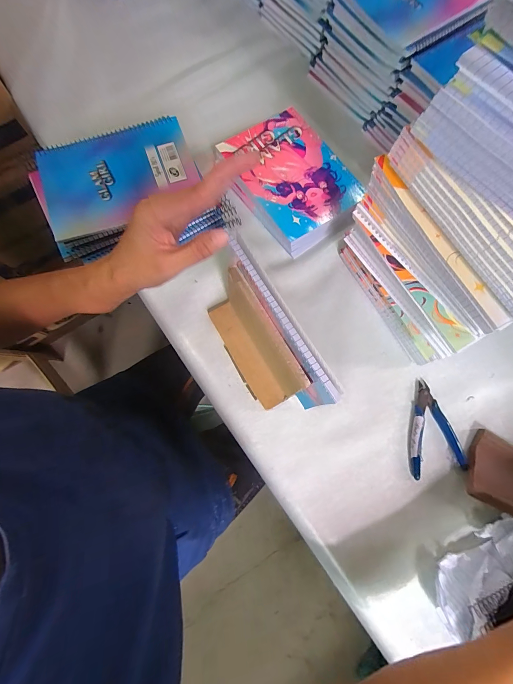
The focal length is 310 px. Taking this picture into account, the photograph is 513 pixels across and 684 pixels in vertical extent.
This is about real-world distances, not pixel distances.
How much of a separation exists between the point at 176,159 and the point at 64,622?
1.578ft

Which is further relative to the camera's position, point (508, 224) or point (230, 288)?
point (230, 288)

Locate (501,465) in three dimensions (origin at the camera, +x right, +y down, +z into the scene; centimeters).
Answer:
(30.5, 15.4, 38.4)

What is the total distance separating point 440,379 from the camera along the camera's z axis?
43.3 centimetres

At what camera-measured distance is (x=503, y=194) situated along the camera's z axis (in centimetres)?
22.8

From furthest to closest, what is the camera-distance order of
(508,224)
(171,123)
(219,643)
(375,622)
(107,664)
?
(219,643) → (171,123) → (375,622) → (508,224) → (107,664)

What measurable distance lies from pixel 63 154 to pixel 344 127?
445 mm

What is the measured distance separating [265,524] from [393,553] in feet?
2.870

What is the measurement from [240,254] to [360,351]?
0.793 ft

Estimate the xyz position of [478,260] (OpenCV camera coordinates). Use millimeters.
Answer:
(189, -69, 262)

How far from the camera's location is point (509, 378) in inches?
17.37

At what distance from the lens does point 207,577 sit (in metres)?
1.095

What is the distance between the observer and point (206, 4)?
60.7cm

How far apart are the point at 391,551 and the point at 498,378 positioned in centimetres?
27.9

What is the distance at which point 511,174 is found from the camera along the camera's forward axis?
21.5cm

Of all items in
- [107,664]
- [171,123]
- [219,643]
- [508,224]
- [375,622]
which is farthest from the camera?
[219,643]

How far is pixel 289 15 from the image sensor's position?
552mm

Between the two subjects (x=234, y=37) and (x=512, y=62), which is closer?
(x=512, y=62)

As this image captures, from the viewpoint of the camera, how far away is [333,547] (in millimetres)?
382

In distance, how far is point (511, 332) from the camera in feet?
1.483

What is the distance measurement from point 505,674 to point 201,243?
0.428 m

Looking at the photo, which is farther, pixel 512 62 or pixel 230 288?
pixel 230 288

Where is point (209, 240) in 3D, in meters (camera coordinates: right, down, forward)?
(-0.038, -0.083, 0.253)
